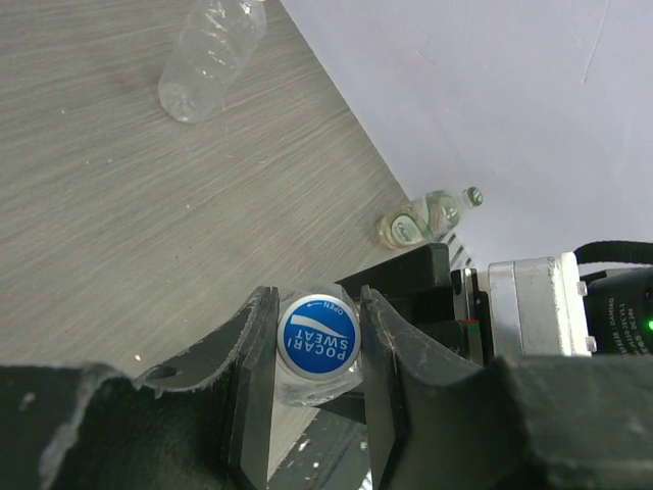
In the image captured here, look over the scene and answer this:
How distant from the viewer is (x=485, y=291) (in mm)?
196

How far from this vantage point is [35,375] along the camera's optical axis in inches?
1.34

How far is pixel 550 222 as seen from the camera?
2.205ft

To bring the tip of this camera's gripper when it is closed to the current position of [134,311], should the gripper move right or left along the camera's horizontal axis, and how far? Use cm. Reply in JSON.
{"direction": "left", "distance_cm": 18.7}

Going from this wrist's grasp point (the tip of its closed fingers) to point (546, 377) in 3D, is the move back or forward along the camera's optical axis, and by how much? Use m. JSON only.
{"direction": "back", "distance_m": 0.116}

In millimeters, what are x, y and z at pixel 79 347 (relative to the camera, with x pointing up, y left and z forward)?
(-90, 222, 355)

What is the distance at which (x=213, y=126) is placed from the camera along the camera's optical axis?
0.514 m

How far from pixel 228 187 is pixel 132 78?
165 millimetres

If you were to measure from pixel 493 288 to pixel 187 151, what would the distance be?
0.425 meters

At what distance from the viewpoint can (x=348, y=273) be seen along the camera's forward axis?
58.6 cm

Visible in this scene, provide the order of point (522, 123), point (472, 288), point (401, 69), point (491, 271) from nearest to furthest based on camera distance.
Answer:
point (491, 271) < point (472, 288) < point (522, 123) < point (401, 69)

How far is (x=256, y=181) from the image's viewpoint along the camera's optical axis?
1.744 feet

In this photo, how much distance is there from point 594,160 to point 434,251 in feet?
1.782

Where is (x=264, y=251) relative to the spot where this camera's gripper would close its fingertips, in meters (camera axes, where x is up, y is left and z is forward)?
(0.013, 0.076, 0.358)

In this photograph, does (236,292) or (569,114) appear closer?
(236,292)

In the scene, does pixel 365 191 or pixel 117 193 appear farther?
pixel 365 191

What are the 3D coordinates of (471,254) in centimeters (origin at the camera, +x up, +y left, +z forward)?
(-1.5, -28.4, 78.7)

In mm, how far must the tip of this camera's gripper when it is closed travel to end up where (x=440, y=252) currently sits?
75

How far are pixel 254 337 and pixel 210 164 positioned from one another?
0.437 meters

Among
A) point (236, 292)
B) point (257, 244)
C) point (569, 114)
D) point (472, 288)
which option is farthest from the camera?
point (569, 114)

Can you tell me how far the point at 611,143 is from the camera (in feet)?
1.861

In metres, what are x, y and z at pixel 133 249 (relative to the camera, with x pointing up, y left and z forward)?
(-0.002, 0.199, 0.408)

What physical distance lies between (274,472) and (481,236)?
0.755 meters

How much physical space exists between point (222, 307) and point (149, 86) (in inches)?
10.94

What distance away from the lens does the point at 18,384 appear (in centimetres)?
3.3

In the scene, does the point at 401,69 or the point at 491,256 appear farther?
the point at 491,256

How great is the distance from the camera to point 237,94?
554mm
